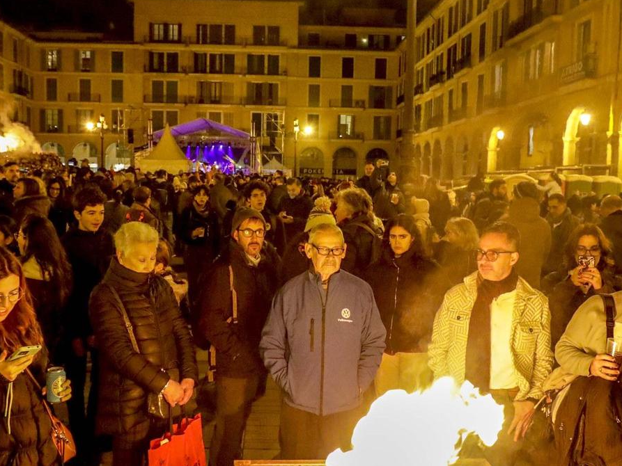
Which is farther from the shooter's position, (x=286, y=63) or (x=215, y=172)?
(x=286, y=63)

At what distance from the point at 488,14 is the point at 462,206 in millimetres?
25063

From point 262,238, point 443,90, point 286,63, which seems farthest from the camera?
point 286,63

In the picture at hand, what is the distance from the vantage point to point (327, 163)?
190 feet

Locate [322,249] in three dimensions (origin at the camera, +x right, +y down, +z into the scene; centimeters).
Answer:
(6, 9, 416)

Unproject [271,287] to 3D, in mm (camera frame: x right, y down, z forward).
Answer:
(-285, 386, 5058)

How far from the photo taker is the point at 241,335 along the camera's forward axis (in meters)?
4.67

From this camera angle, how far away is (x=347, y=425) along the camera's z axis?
441 centimetres

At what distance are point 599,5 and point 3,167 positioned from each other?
19.9m

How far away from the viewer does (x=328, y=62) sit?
189 ft

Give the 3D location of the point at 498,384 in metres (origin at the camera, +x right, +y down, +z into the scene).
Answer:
(1.08, 0.88, 4.17)

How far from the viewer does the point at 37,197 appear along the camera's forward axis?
6.32 m

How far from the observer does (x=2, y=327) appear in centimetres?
303

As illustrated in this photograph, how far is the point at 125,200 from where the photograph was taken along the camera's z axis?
40.2 ft

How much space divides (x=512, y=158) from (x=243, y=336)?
2989 cm

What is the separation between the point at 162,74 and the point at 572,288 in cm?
5482

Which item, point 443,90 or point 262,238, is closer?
point 262,238

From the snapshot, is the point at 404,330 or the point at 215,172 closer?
the point at 404,330

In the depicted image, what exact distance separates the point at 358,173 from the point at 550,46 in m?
29.7

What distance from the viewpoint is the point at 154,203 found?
1123 cm

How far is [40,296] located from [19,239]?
22.5 inches

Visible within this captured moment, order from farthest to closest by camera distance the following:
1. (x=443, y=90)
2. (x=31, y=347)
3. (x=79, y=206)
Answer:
(x=443, y=90), (x=79, y=206), (x=31, y=347)

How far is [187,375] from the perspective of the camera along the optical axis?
14.0 ft
